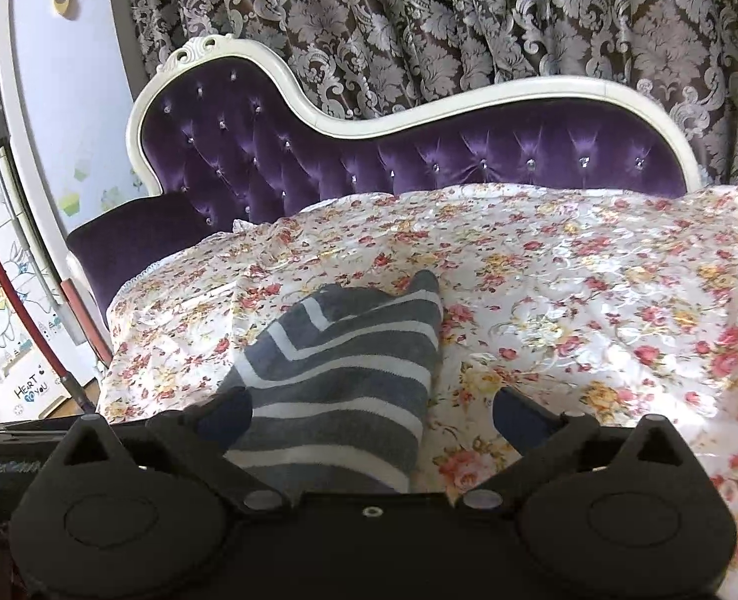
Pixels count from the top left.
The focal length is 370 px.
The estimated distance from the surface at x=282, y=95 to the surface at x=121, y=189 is 54.3 cm.
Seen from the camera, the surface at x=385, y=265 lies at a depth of 43.8 cm.
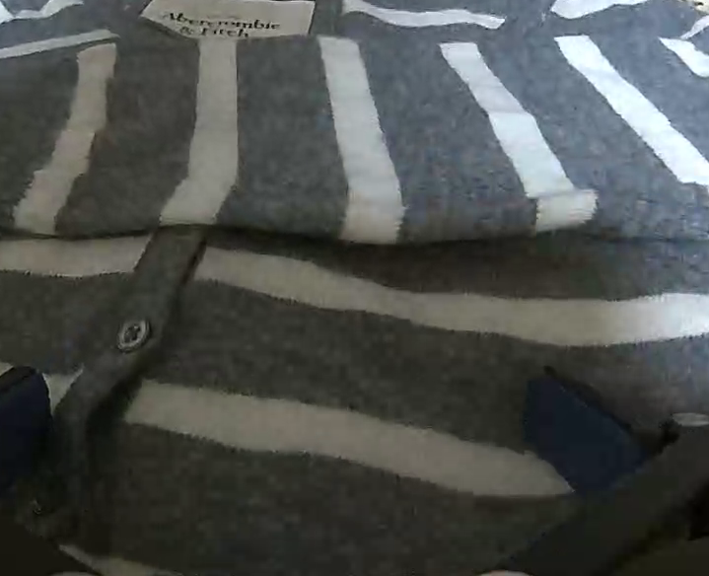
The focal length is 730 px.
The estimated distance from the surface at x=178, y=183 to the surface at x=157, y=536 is 8.8 cm.
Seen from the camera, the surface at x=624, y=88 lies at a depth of 21.5 cm.
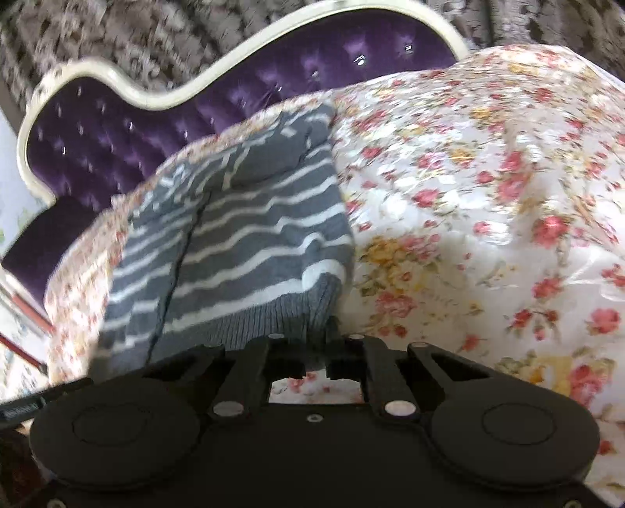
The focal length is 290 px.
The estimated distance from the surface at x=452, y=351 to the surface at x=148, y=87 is 88.3 cm.
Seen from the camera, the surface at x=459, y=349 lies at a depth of 12.9 cm.
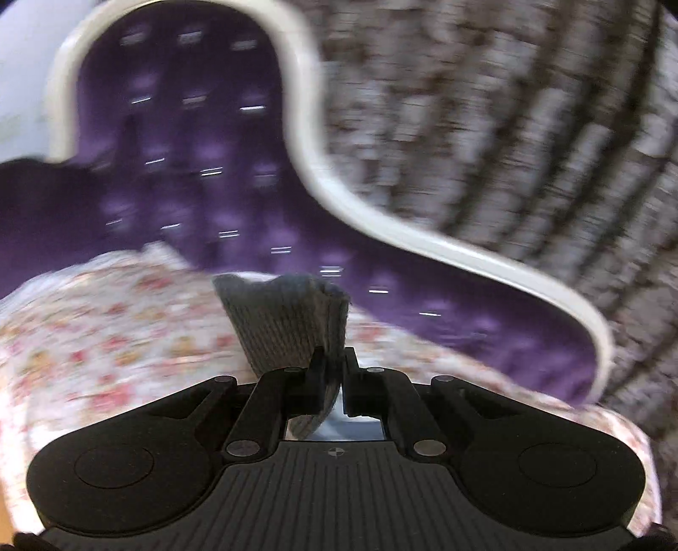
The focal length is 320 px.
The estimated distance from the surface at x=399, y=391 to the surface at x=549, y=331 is 55.2 cm.
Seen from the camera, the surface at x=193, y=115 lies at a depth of 41.9 cm.
